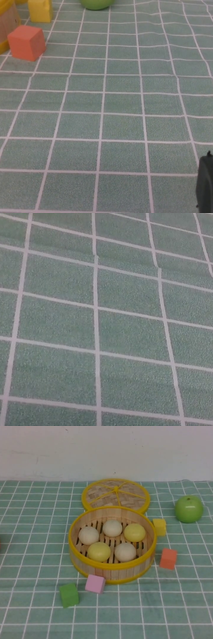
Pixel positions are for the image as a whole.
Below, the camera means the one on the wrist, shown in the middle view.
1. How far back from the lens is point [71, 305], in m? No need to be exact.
0.29
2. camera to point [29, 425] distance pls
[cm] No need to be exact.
22
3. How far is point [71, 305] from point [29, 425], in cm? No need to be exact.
9
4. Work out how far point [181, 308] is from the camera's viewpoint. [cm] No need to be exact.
32
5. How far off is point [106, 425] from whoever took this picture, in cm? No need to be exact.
23
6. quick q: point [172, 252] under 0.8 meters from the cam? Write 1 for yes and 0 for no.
1
